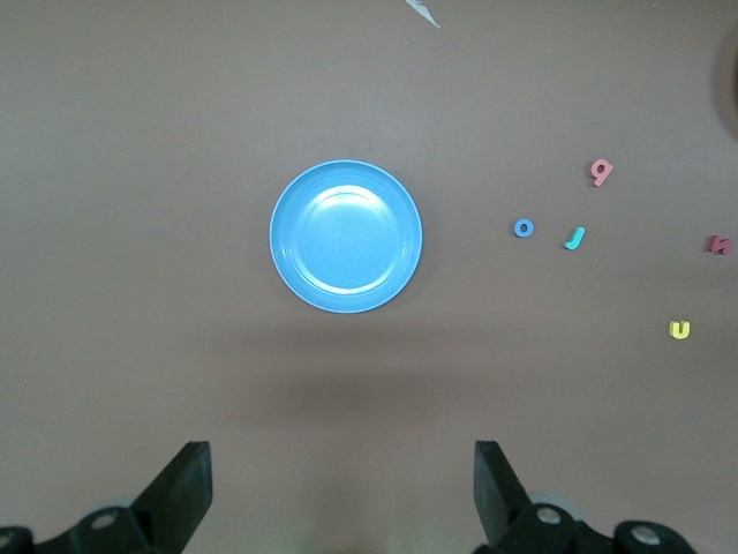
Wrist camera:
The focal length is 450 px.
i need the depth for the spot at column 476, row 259 The distance from the camera to the spot at column 476, row 259 is 0.607 m.
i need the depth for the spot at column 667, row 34 The distance from the camera to the spot at column 667, row 34 is 0.568 m.
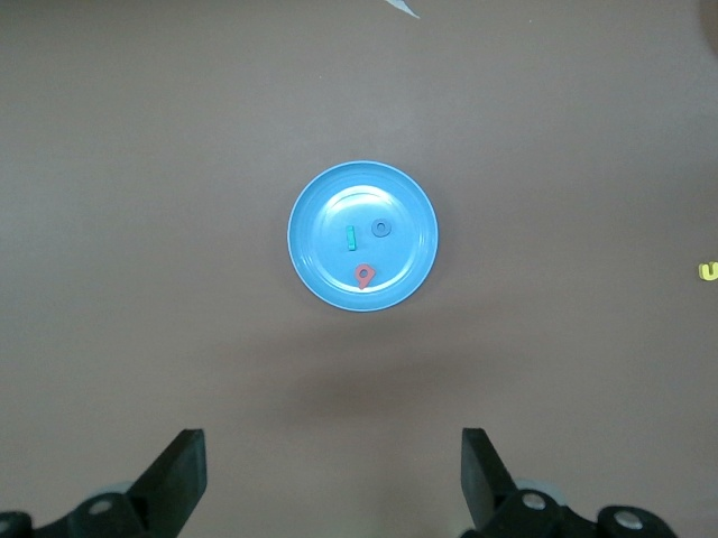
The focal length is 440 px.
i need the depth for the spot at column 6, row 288 The distance from the camera to the spot at column 6, row 288 is 0.599 m.
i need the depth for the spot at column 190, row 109 The distance from the camera to the spot at column 190, row 109 is 0.571 m.
